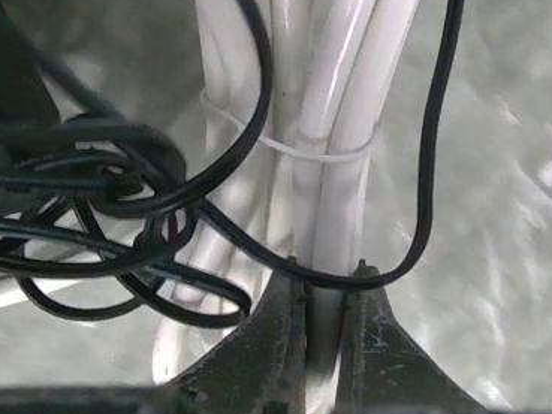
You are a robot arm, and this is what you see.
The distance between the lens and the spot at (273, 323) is 4.1 in.
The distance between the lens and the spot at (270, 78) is 4.7 in.
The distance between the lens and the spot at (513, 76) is 7.2 in.
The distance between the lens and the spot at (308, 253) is 4.7 in.
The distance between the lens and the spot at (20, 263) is 5.1 in.
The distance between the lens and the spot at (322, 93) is 4.3 in.
